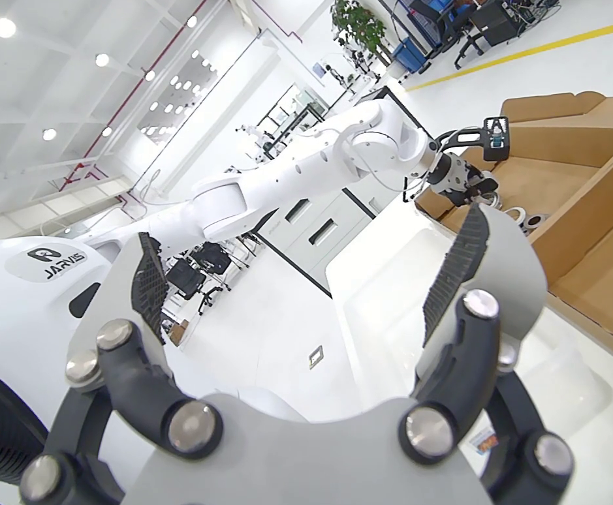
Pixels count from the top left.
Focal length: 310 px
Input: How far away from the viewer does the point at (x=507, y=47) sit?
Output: That's 279.6 cm.
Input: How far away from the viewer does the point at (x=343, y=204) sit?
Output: That's 115.3 cm.
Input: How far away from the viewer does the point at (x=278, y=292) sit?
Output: That's 354.0 cm.
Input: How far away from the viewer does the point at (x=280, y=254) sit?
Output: That's 122.7 cm.
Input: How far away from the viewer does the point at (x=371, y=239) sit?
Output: That's 86.4 cm.
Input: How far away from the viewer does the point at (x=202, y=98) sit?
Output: That's 550.6 cm.
